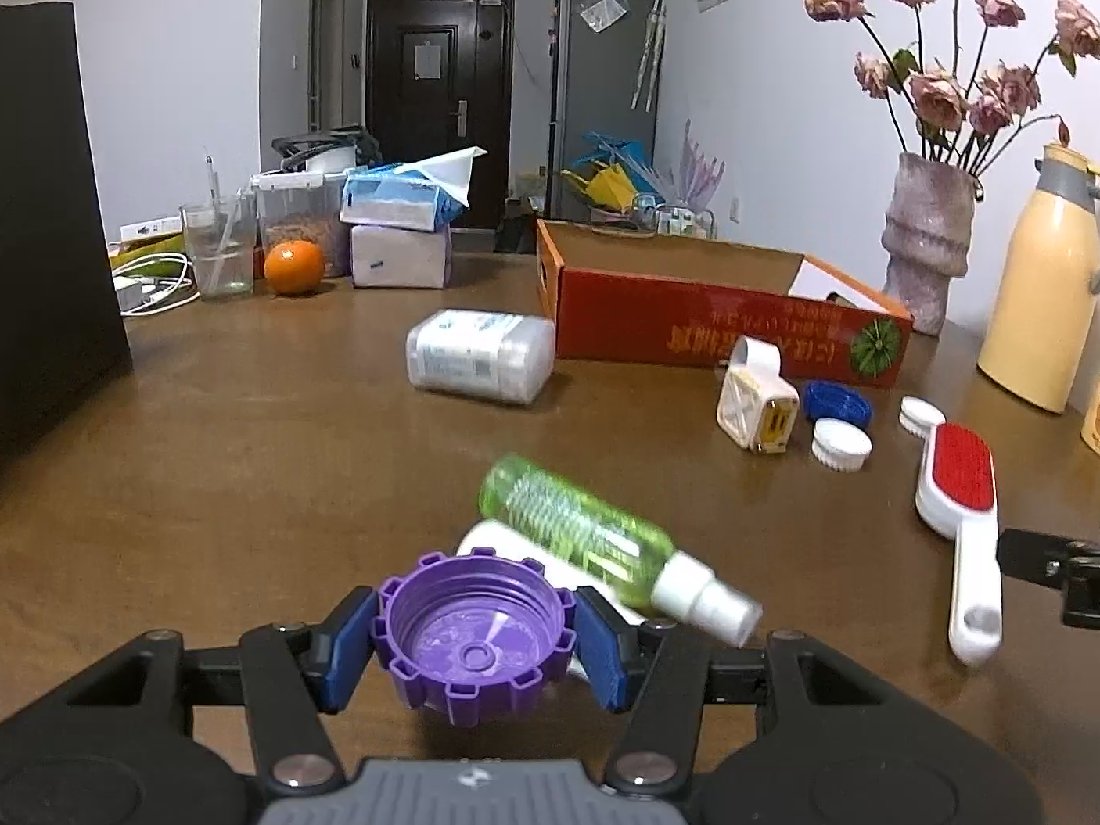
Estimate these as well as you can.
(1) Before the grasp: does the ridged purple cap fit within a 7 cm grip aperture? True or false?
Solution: True.
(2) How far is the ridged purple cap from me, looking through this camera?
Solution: 14.3 cm.
